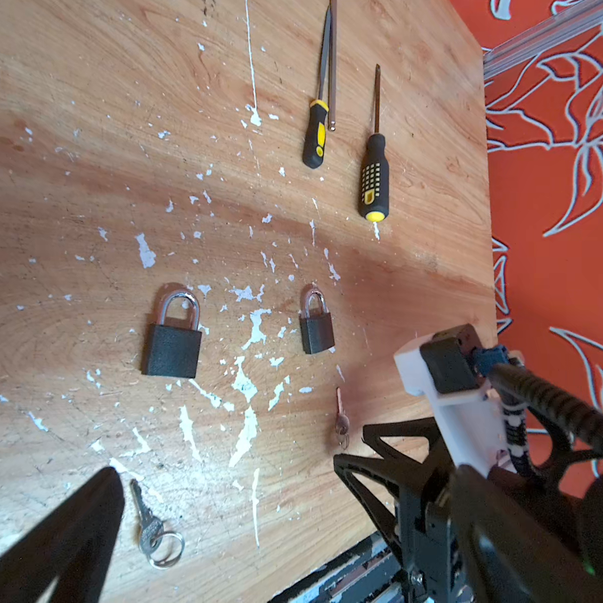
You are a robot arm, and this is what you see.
- In the camera image, which side of the small key seen at (341, 417) is the gripper on: left or right?
Options: left | right
- left
- Are the gripper's fingertips right or left of the small lock seen at (316, 325) from this viewpoint?
Options: left | right
- left
- Toward the small key seen at (341, 417) in the image: is the small lock seen at (316, 325) moved up or down?
Options: down | up
- down
